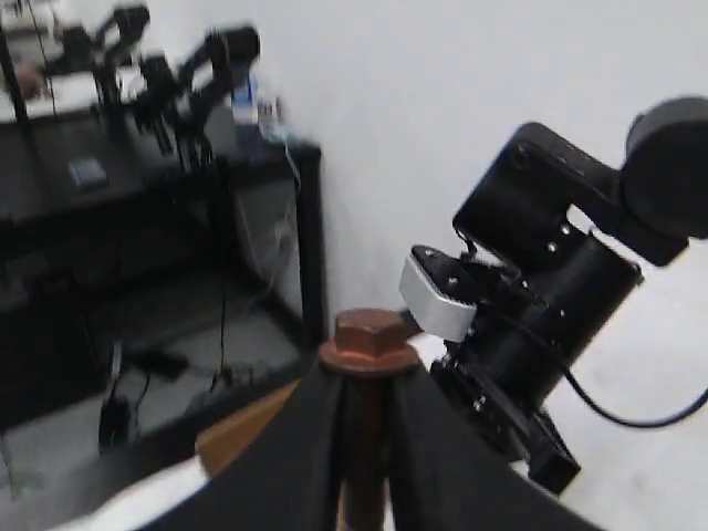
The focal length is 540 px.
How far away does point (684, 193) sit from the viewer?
0.29 meters

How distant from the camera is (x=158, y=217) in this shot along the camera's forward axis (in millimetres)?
1289

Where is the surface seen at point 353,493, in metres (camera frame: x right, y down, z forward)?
(0.000, 0.051, 0.110)

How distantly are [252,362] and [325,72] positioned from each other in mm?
982

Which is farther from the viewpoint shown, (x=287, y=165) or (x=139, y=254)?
(x=139, y=254)

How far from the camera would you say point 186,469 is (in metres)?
0.57

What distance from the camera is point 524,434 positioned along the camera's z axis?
0.982 ft

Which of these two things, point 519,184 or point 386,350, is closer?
point 386,350

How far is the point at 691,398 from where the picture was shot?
0.62m

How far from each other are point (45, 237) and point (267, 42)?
0.77 metres

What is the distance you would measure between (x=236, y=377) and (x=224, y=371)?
0.167 ft

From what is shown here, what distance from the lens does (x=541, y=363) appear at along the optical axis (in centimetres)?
32.4

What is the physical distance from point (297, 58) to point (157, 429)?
1.05m

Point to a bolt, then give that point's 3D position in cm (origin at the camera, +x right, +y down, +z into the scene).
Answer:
(373, 335), at (0.4, 1.8, 10.5)

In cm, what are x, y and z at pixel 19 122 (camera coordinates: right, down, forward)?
(-101.2, -36.1, 166.3)

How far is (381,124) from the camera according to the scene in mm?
1182

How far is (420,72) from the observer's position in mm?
1014

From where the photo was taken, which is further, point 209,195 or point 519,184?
point 209,195
